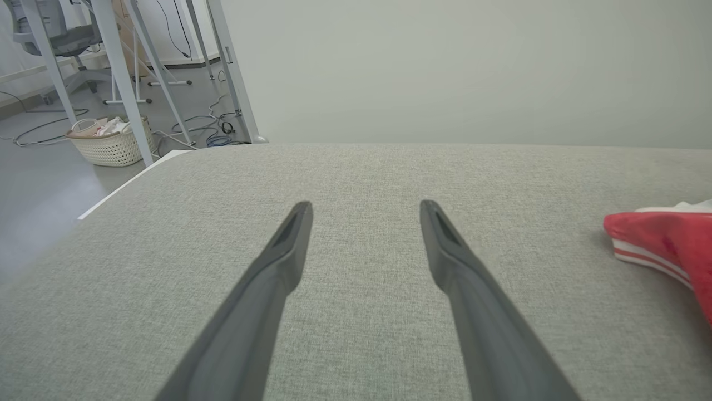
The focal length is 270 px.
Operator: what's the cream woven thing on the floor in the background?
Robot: it's a basket with some stuff inside.
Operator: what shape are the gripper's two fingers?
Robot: long and tapered
Operator: Range to the wicker basket seen at column 108, row 146?
Robot: About 1051 mm.
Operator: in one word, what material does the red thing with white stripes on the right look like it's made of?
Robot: fabric
